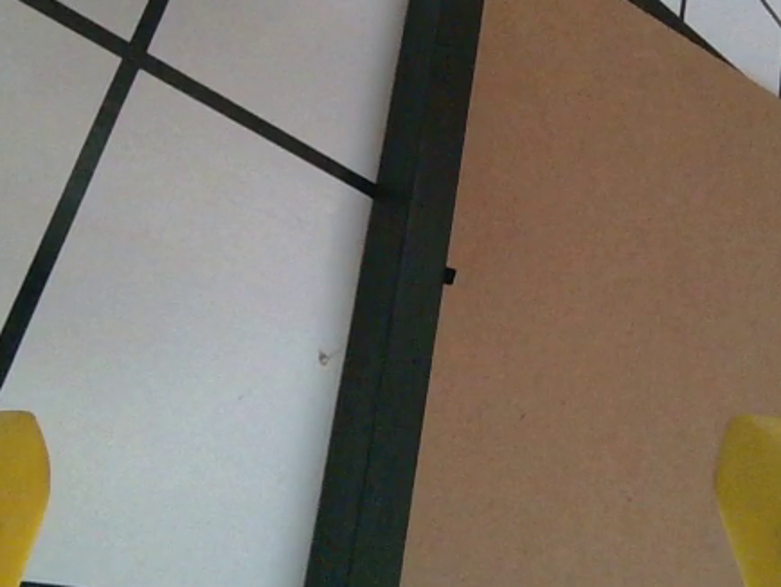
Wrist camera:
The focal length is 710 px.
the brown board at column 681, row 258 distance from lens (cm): 24.3
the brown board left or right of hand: right
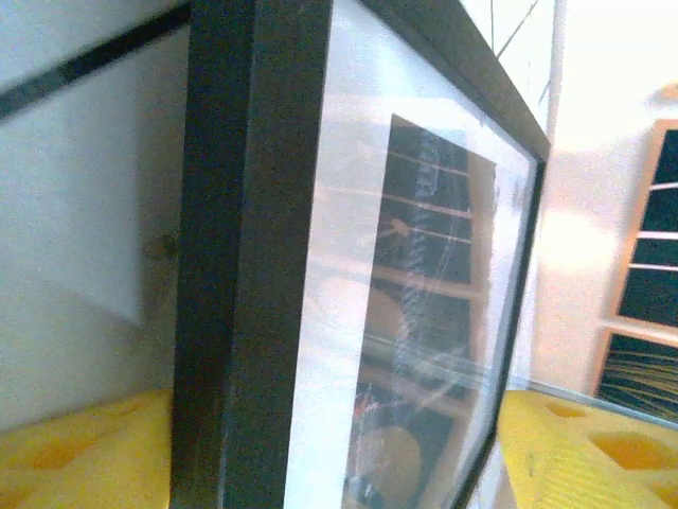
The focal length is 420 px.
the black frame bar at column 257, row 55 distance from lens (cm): 6.7
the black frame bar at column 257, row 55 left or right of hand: left
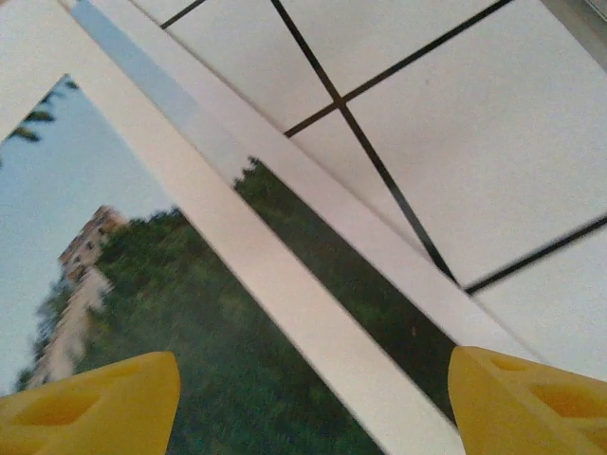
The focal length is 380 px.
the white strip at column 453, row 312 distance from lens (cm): 14.6
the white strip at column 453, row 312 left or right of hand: right
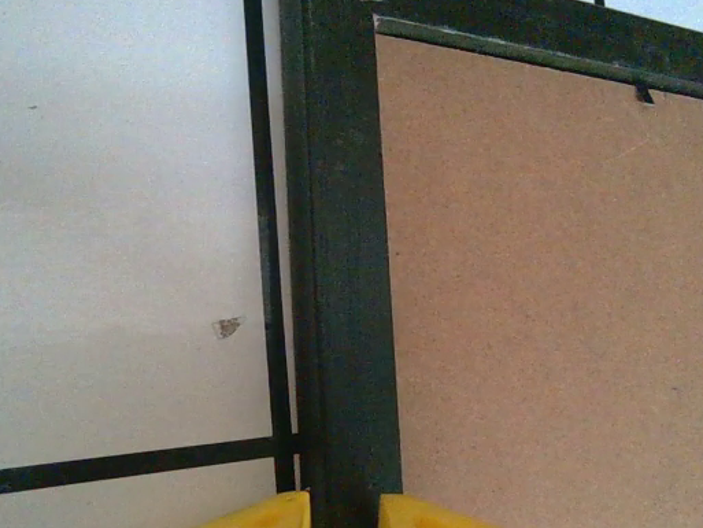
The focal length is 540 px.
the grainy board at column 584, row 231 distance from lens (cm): 13.8
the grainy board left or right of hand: right
